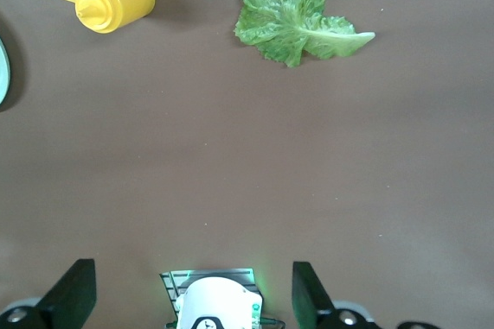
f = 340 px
How far into the scene is the yellow squeeze bottle seen at (106,5), counting from the camera?
[A] 26 inches
[B] 13 inches
[B]

How far into the scene is the lettuce leaf seen at (281,21), counting from the camera?
[A] 34 inches
[B] 17 inches
[B]

For a straight-on approach to the lettuce leaf seen at (281,21), what lateral and vertical repositioning does the gripper need first?
[A] left 4 inches, up 8 inches
[B] right 4 inches, down 8 inches
[C] right 4 inches, up 8 inches
[D] left 4 inches, down 8 inches
[C]

I need to center on the yellow squeeze bottle seen at (106,5). Shift left or right?
[A] right
[B] left
[B]

To line the tool tip up with the yellow squeeze bottle seen at (106,5), do you move up or down in the image?
[A] down
[B] up
[B]

